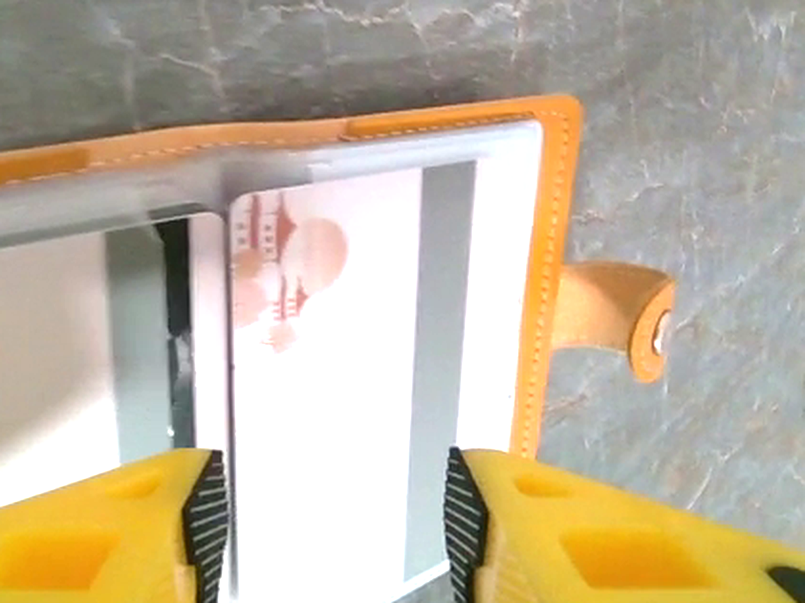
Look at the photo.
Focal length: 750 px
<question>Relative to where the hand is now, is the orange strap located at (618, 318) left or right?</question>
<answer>Right.</answer>
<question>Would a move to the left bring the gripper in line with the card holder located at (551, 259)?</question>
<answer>No.</answer>
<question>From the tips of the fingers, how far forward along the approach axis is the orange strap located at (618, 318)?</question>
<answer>64 mm.</answer>
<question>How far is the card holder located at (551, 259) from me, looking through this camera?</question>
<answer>164 mm.</answer>
